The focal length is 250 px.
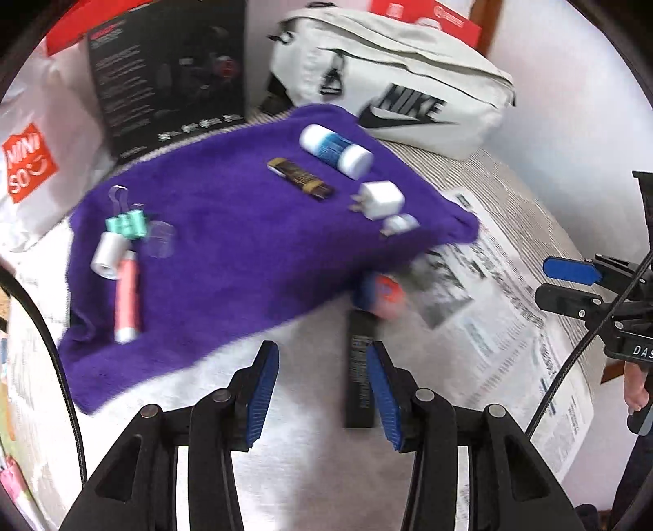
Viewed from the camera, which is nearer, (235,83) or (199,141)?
(199,141)

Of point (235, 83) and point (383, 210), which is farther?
point (235, 83)

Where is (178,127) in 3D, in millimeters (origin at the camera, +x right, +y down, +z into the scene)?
(-205, -221, 260)

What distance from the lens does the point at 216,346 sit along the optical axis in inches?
5.84

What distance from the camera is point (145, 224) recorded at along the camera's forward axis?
0.617 feet

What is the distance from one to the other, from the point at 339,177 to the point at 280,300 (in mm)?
165

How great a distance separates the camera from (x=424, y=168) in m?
0.297

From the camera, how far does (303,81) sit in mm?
250

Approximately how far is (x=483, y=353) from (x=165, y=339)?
0.747 ft

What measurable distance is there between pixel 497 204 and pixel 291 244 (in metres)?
0.300

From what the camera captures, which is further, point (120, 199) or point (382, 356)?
point (120, 199)

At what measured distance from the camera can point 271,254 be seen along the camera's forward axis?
0.192 meters

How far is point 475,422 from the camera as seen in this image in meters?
0.065

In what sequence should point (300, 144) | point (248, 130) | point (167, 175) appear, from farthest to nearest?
point (300, 144)
point (248, 130)
point (167, 175)

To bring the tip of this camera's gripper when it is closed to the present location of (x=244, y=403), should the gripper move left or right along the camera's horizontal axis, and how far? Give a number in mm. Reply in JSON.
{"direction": "left", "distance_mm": 25}

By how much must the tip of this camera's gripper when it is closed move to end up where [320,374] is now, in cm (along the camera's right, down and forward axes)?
(-0.1, 2.4, 2.4)

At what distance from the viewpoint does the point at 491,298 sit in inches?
7.79

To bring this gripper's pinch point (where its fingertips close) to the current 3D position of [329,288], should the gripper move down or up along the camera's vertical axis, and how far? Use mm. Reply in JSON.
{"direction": "up", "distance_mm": 32}

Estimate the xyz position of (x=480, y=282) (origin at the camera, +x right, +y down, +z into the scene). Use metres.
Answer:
(0.150, -0.002, 0.206)

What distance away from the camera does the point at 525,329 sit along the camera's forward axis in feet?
0.593

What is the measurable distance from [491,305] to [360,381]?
0.483ft

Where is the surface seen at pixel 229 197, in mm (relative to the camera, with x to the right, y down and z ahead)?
(-89, -82, 219)

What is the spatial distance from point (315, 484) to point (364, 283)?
0.442ft

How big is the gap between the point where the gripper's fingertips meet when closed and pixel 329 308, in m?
0.052

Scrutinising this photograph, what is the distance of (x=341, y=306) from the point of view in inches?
7.11

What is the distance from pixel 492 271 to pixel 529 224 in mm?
175

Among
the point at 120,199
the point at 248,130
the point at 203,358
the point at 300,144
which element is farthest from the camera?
the point at 300,144
